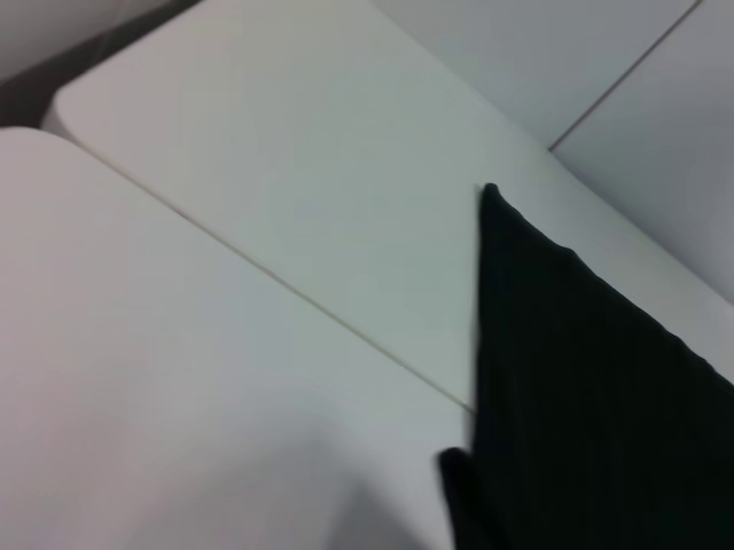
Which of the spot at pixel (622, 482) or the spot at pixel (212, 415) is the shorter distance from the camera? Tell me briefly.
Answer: That would be the spot at pixel (212, 415).
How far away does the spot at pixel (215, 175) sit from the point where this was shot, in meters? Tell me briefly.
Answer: Close to 0.373 m.
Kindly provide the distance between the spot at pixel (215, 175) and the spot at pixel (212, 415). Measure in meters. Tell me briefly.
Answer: approx 0.154 m
